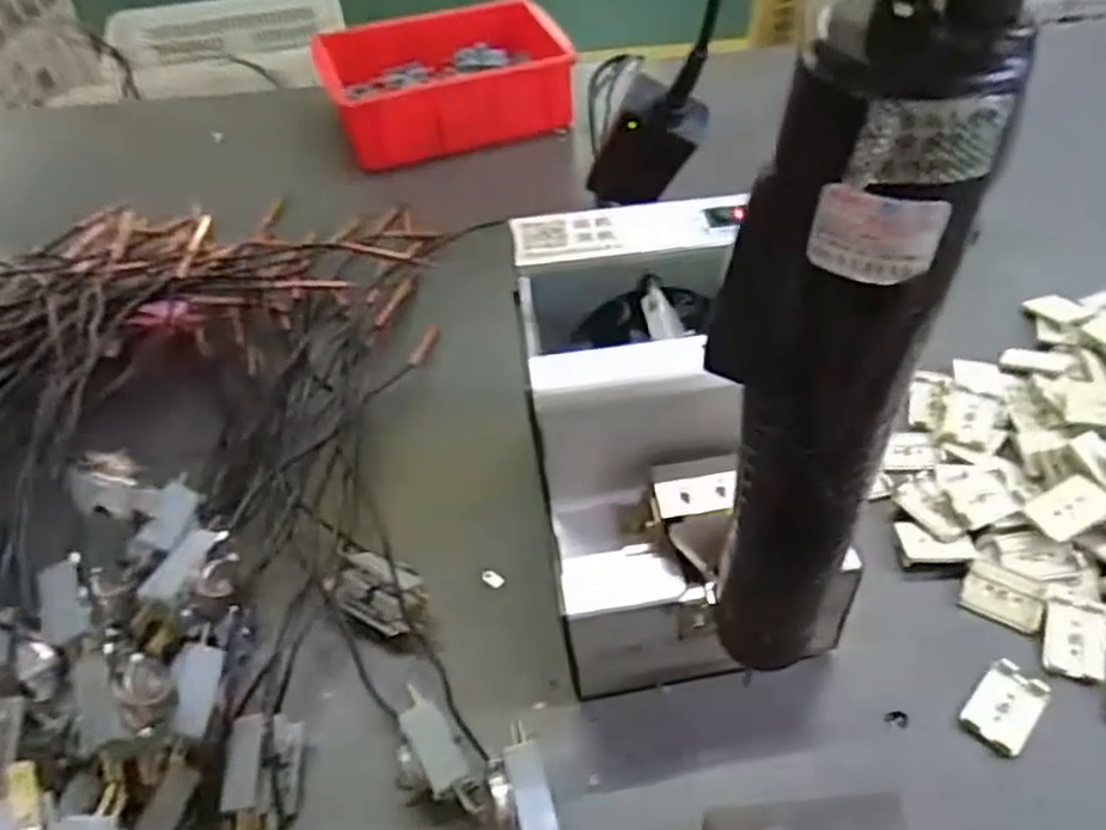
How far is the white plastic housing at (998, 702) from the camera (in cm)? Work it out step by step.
Opposite edges: (1037, 677), (992, 749)
Physical size ≈ 3.9 cm
Size in the image = √((1037 - 992)² + (749 - 677)²) = 85 px
Focal length ≈ 800 px
Distance = focal length · physical size / size in the image = 800 · 3.9 / 85 = 36.7 cm
